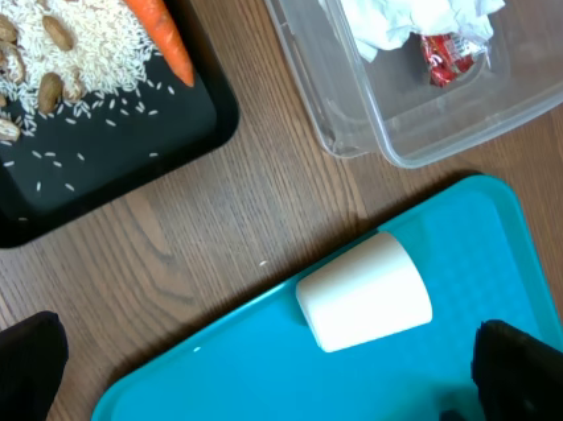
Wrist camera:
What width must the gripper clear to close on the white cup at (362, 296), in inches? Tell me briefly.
The estimated width of the white cup at (362, 296) is 3.6in.
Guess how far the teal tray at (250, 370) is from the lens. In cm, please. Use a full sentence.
From the viewpoint of this photo, the teal tray at (250, 370) is 36.0cm away.
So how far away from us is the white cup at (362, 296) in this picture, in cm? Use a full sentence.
The range from the camera to the white cup at (362, 296) is 31.9cm.
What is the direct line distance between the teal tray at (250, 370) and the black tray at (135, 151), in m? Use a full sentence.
In the real scene, the teal tray at (250, 370) and the black tray at (135, 151) are separated by 0.204m, point to point.
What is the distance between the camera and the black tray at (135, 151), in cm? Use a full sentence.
The black tray at (135, 151) appears at a camera distance of 31.7cm.
